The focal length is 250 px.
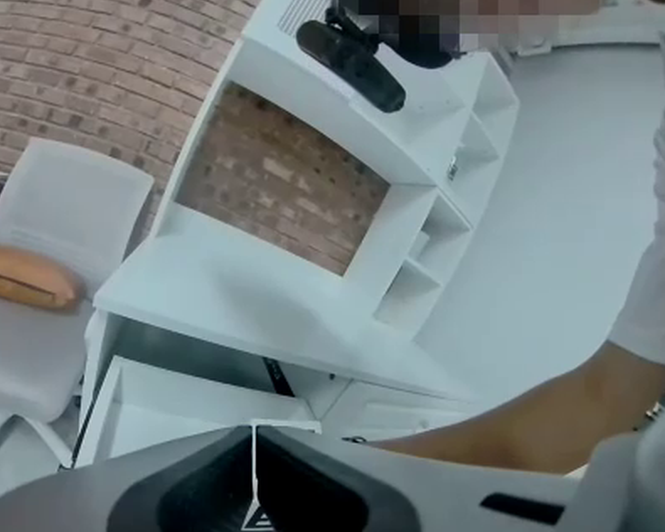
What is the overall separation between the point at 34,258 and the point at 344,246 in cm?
109.0

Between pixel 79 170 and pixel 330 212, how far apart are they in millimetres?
888

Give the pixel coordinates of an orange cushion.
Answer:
[10,275]

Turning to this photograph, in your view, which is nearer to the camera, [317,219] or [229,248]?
[229,248]

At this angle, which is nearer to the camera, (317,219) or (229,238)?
(229,238)

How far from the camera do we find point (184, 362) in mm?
425

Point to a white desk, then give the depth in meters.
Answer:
(223,292), 0.382 meters

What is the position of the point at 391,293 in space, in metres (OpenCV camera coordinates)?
(0.262, 0.119, 1.158)

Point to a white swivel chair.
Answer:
(10,335)

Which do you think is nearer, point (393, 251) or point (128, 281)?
point (128, 281)

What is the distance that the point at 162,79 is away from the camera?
23.75 inches

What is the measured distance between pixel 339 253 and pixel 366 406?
2.439 feet

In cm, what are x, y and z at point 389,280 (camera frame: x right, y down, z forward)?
(18.7, 4.4, 86.0)

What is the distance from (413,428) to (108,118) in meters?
1.227

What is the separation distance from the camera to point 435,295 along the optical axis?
1.011 metres

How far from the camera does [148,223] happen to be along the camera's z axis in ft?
2.260

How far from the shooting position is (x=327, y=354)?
1.238ft

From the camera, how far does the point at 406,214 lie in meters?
0.915

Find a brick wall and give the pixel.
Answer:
(37, 15)

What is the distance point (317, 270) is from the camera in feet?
3.188

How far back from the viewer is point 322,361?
0.345 metres
